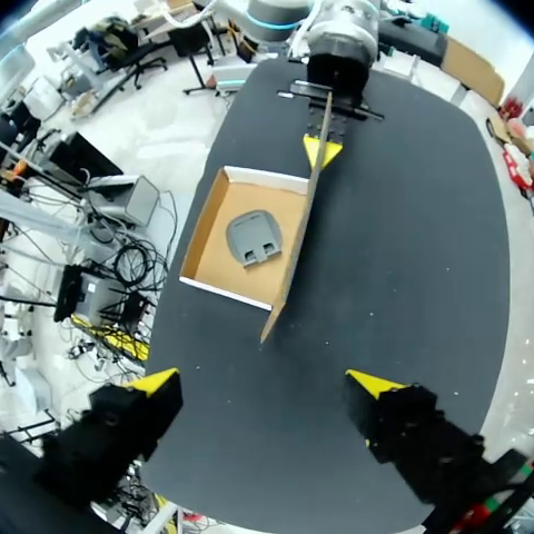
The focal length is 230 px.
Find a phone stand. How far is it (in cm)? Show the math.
Pixel: (253, 238)
Opposite edges: (228, 246), (279, 229)
Size in the image = sqrt((279 - 228)^2 + (246 - 229)^2) = 54 px
Physical size: about 8.1 cm
Depth = focal length * physical size / size in the image = 230 * 8.1 / 54 = 34.5 cm
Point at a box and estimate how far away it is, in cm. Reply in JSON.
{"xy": [201, 228], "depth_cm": 34.9}
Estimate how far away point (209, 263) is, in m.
0.365
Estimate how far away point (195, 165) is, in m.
1.279
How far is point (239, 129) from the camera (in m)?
0.402
